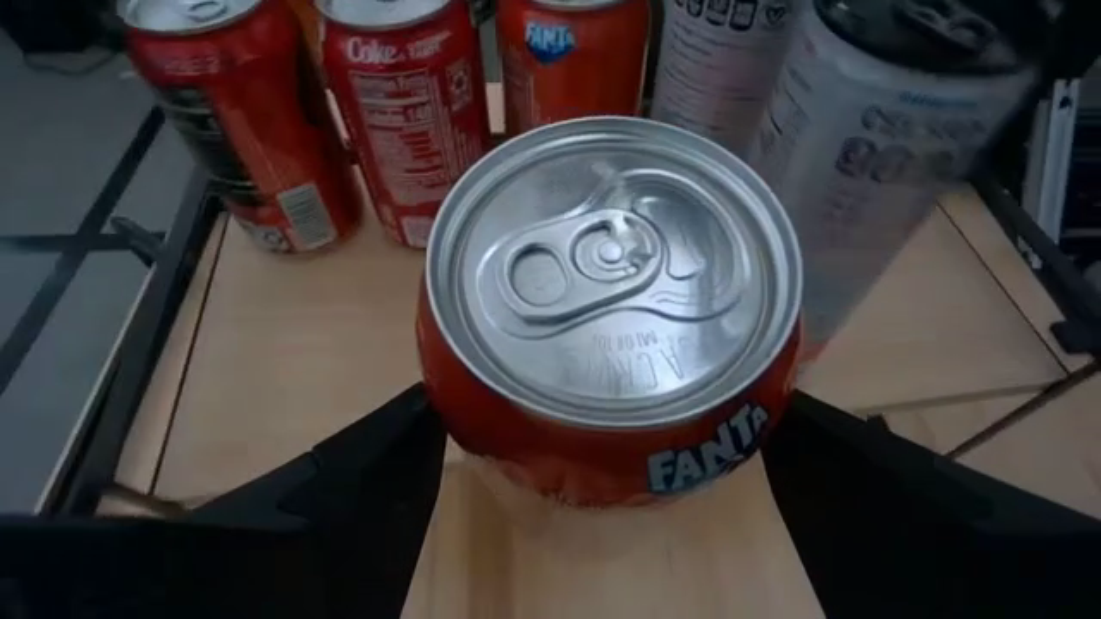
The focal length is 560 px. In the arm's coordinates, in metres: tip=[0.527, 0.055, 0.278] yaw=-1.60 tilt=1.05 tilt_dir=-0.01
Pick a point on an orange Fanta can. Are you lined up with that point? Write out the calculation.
Orange Fanta can: at (611, 300)
Going straight down, the gripper lands at: (605, 411)
Error right in the picture ≈ -0.001 m
Error up in the picture ≈ -0.003 m
Picture right, in the arm's axes = (cos(yaw), sin(yaw)) = (cos(-1.60), sin(-1.60)) = (-0.029, -1.000)
Picture up, in the arm's axes = (-sin(yaw), cos(yaw)) = (1.000, -0.029)
Move = error right * picture right + error up * picture up = -0.001 * (-0.029, -1.000) + (-0.003) * (1.000, -0.029) = (-0.003, 0.001) m
Target = tip + move = (0.527, 0.055) + (-0.003, 0.001) = (0.524, 0.056) m
Distance to move = sqrt((-0.003)^2 + 0.001^2) = 0.003 m
Lined up (within 0.02 m)? 0.003 < 0.02, so yes
